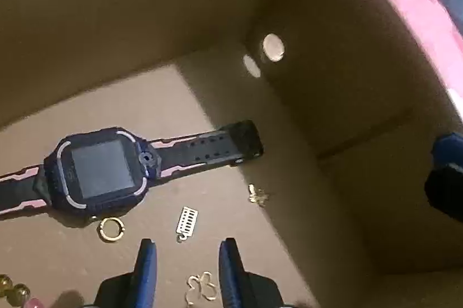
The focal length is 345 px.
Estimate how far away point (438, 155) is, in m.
0.121
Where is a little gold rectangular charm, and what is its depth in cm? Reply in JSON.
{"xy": [188, 225], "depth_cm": 18.8}
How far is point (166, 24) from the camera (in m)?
0.168
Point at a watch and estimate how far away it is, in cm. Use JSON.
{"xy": [98, 175], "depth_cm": 16.6}
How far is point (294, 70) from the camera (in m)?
0.216
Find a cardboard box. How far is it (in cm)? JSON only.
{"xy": [361, 82], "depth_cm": 17.7}
